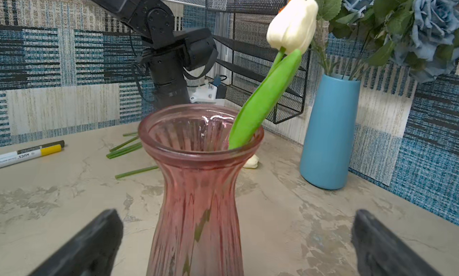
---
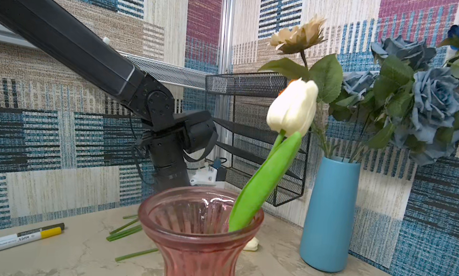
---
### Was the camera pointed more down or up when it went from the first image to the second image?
up

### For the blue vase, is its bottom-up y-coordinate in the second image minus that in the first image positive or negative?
negative

